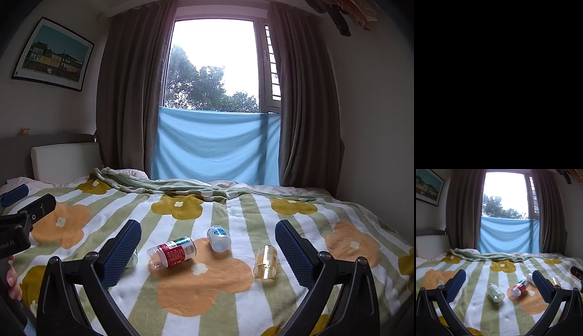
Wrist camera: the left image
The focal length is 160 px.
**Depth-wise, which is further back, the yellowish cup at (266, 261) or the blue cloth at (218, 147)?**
blue cloth

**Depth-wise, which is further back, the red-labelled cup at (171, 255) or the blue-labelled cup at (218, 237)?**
blue-labelled cup

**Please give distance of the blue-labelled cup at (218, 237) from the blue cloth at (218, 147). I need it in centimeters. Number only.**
93.9

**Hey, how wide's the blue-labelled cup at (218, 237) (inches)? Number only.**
2.3

